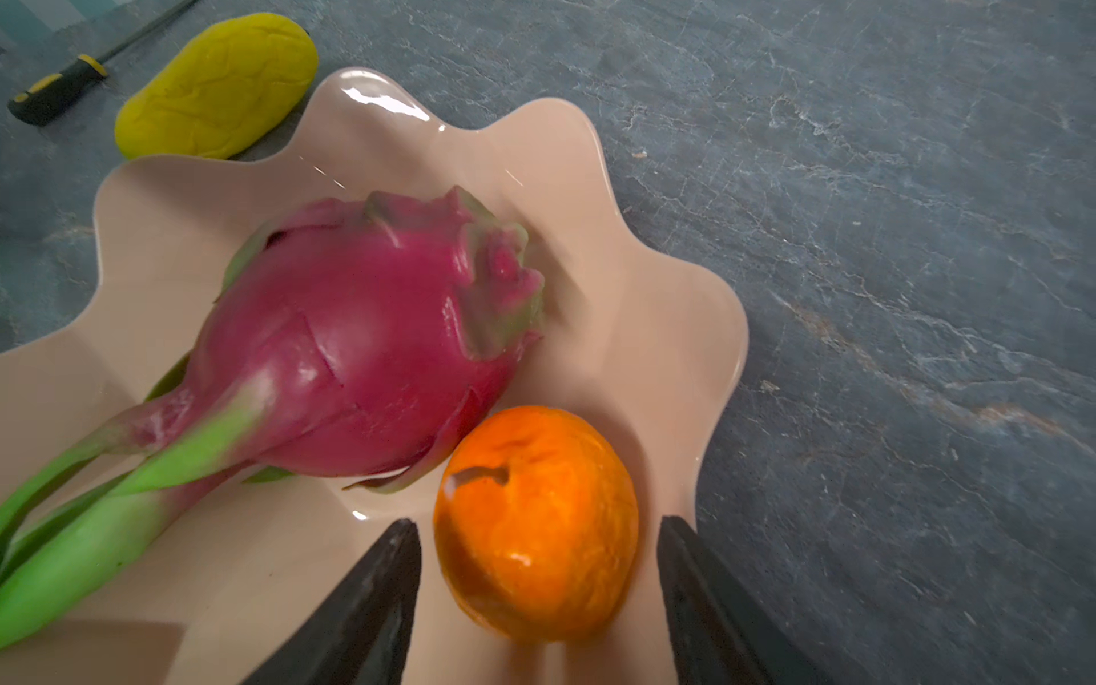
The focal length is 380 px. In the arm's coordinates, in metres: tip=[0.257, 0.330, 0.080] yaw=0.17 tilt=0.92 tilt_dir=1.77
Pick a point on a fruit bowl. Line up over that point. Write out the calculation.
Fruit bowl: at (711, 331)
Where the gripper would land: (534, 545)
Offset right in the image ≈ 0.055 m
Offset up in the image ≈ 0.054 m
Image right, in the arm's axes = (cos(yaw), sin(yaw)) = (cos(0.17), sin(0.17)) = (0.986, 0.169)
Image up, in the arm's axes = (-sin(yaw), cos(yaw)) = (-0.169, 0.986)
Move = offset right × image right + offset up × image up = 0.055 × (0.986, 0.169) + 0.054 × (-0.169, 0.986) = (0.045, 0.063) m
Goal = tip + move = (0.257, 0.330) + (0.045, 0.063) = (0.302, 0.393) m
Distance to move = √(0.045² + 0.063²) = 0.077 m
Already lined up (within 0.02 m)? 0.077 ≥ 0.02, so no
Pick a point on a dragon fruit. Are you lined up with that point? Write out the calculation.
Dragon fruit: at (355, 355)
Where the gripper would land: (534, 545)
Offset right in the image ≈ -0.045 m
Offset up in the image ≈ 0.041 m
Image right, in the arm's axes = (cos(yaw), sin(yaw)) = (cos(0.17), sin(0.17)) = (0.986, 0.169)
Image up, in the arm's axes = (-sin(yaw), cos(yaw)) = (-0.169, 0.986)
Move = offset right × image right + offset up × image up = -0.045 × (0.986, 0.169) + 0.041 × (-0.169, 0.986) = (-0.051, 0.033) m
Goal = tip + move = (0.257, 0.330) + (-0.051, 0.033) = (0.206, 0.363) m
Distance to move = √((-0.051)² + 0.033²) = 0.061 m
Lined up (within 0.02 m)? 0.061 ≥ 0.02, so no
